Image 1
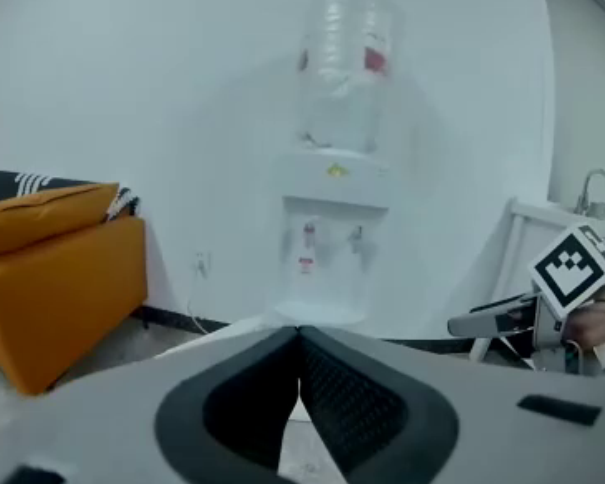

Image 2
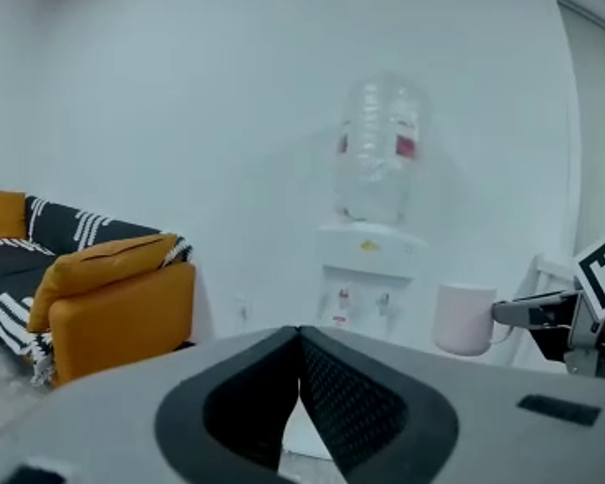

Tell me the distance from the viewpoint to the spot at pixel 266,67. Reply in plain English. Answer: Close to 97.4 cm.
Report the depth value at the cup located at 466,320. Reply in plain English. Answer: I'd say 29.5 cm.
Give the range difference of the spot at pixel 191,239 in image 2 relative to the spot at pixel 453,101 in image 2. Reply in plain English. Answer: Roughly 25.5 cm farther from the camera.
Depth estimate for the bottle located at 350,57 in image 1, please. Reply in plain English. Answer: The depth is 49.9 cm.
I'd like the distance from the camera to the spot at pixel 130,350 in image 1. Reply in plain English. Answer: 91.1 cm.
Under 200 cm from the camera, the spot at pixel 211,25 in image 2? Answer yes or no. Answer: Yes
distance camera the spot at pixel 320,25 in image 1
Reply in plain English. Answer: 49.9 cm, roughly.
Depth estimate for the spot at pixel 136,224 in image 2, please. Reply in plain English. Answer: 117.9 cm, roughly.
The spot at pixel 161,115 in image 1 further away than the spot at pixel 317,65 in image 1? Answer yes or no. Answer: Yes
